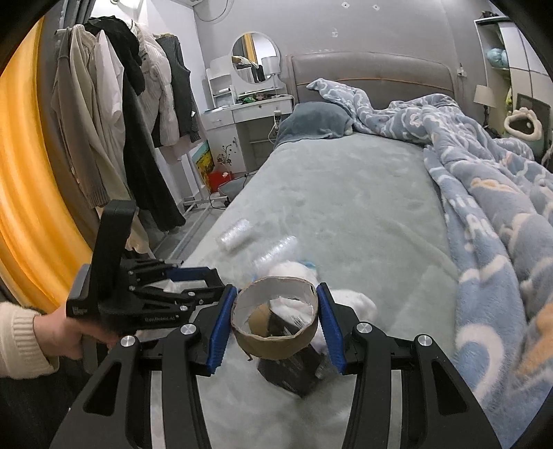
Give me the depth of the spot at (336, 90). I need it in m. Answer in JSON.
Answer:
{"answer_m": 1.064}
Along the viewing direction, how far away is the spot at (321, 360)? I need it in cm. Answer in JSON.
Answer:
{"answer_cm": 12.4}
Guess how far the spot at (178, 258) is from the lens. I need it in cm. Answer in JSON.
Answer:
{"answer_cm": 106.0}
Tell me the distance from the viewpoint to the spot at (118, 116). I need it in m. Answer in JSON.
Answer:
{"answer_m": 0.464}
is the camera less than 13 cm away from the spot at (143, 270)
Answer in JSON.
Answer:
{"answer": false}
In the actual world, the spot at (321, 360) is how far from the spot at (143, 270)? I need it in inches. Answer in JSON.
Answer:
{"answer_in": 8.2}
